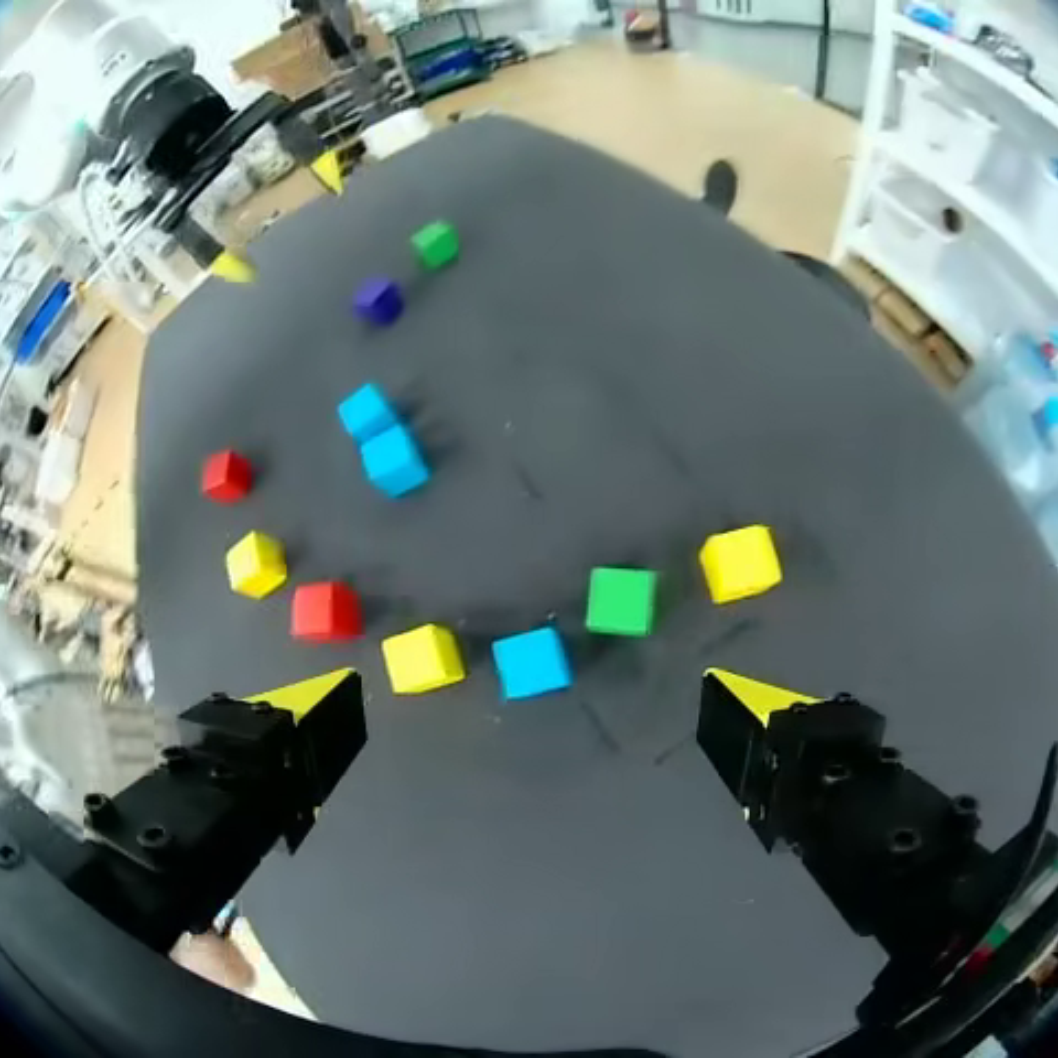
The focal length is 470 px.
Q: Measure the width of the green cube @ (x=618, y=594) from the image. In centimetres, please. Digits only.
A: 3.2
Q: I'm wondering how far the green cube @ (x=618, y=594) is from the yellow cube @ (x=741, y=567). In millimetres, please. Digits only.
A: 64
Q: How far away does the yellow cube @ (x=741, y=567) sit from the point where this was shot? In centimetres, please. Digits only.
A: 21.7
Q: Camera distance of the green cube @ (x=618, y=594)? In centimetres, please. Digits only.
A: 22.5
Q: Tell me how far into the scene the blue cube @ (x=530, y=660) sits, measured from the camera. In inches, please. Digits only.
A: 8.7
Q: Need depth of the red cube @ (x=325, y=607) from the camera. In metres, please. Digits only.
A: 0.251
